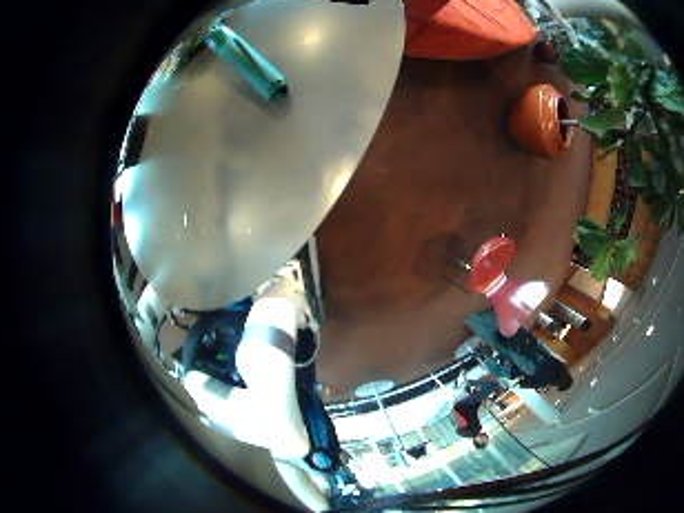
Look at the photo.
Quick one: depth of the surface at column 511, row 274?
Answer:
Roughly 1.51 metres from the viewpoint.
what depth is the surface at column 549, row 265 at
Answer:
I'd estimate 1.65 metres.
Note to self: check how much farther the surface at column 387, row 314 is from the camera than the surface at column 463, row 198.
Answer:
Approximately 0.49 metres.
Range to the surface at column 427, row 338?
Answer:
Close to 1.80 metres.
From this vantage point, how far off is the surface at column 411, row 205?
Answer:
I'd estimate 1.02 metres.
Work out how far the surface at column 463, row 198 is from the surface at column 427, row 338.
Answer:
1.70 metres
